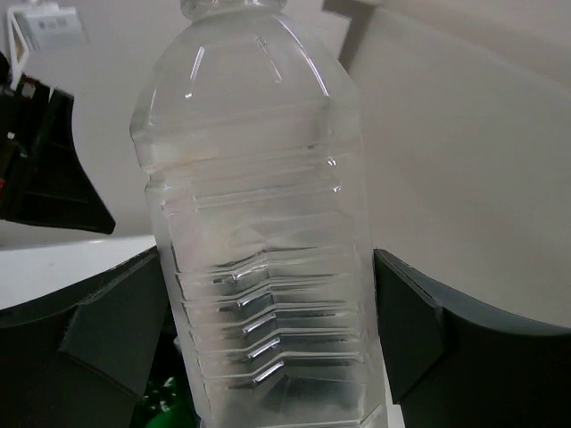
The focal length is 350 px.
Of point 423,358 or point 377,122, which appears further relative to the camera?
point 377,122

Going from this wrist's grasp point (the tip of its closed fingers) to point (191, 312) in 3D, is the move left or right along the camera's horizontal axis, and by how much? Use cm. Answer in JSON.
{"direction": "left", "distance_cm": 2.9}

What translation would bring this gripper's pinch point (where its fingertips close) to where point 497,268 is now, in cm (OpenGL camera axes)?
(30.4, -5.3, -33.7)

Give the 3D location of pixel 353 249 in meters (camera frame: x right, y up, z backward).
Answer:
(0.025, -0.011, -0.130)

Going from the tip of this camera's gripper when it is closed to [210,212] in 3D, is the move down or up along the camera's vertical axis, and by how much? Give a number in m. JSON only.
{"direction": "up", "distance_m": 0.019}

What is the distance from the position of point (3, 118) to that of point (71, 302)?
8.65 inches

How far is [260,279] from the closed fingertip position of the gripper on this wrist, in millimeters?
19

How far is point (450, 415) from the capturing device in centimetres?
7.8

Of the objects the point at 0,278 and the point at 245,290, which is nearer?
the point at 245,290

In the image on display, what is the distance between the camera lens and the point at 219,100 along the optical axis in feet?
0.409

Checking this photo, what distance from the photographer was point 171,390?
0.459 meters

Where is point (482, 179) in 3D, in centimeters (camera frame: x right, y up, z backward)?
(28.1, 5.7, -49.6)

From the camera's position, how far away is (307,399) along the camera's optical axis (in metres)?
0.134

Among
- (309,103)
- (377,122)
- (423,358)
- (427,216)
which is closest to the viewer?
(423,358)

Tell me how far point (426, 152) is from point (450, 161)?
0.045m

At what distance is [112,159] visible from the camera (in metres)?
0.653

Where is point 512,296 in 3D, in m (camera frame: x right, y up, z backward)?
(0.310, -0.105, -0.472)

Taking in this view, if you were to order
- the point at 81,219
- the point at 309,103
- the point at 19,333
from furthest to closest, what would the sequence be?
the point at 81,219, the point at 309,103, the point at 19,333

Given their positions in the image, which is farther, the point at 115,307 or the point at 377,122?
the point at 377,122

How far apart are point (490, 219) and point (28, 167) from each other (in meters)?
0.536

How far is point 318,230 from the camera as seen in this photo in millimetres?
129

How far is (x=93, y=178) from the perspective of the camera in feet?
2.181

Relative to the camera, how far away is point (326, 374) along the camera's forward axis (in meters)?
0.135

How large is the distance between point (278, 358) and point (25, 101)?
247 millimetres

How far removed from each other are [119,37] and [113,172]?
252 mm

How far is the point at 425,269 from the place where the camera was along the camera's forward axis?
58.6 centimetres

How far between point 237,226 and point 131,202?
2.252ft
